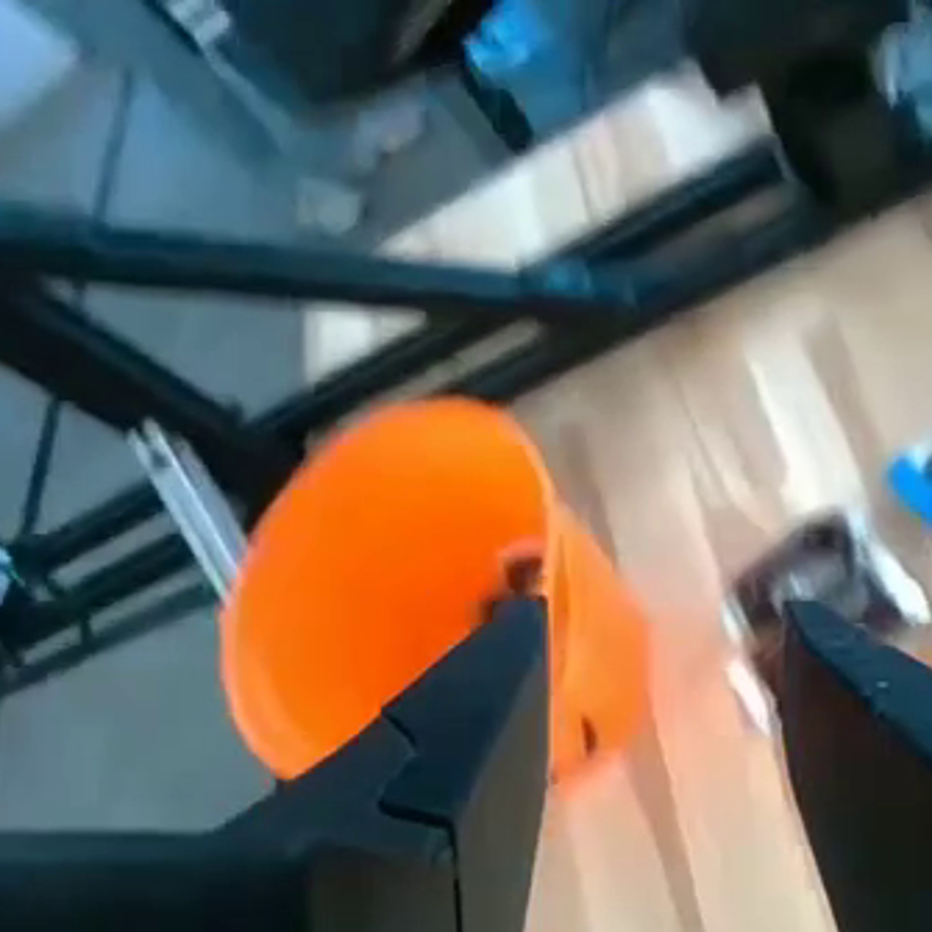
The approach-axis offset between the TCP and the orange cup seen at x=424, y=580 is 274 mm.
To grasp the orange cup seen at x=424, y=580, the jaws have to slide left.
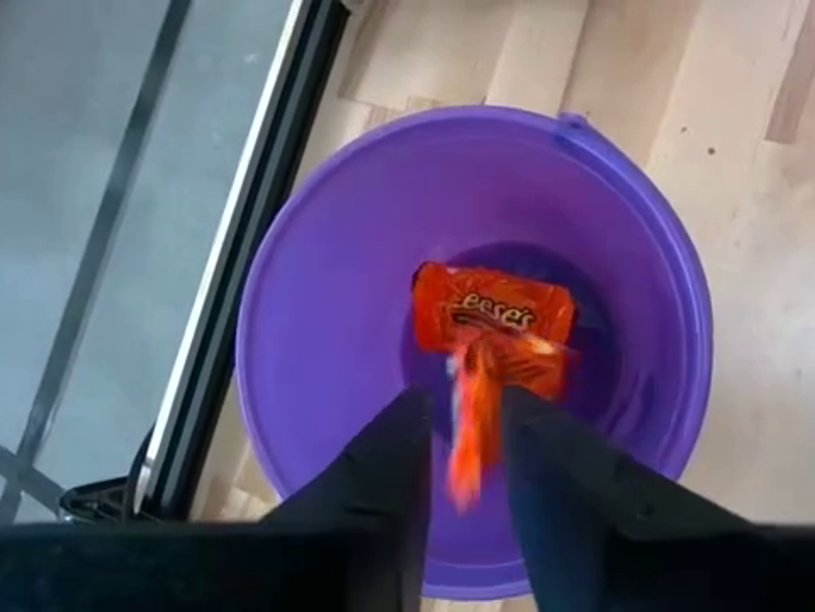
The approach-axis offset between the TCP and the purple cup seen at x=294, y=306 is 96 mm.
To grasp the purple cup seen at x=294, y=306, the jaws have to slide left.
